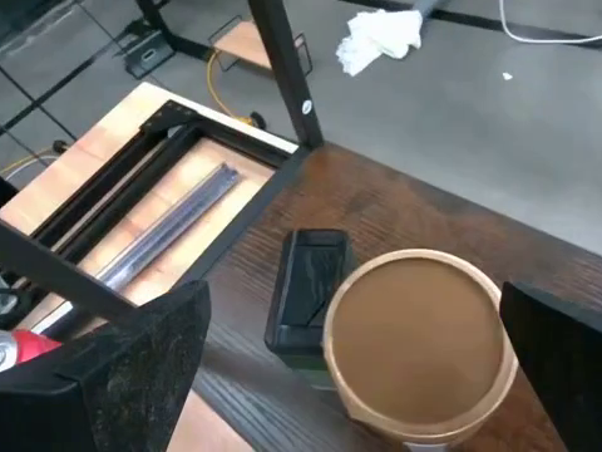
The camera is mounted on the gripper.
> If only the right half of the picture were kept, would the tan-lidded jar seen at x=413, y=339 be cropped out?
(a) yes
(b) no
b
> After a left-right mirror of this image, would the tan-lidded jar seen at x=413, y=339 sit in the right or left half?
(a) right
(b) left
b
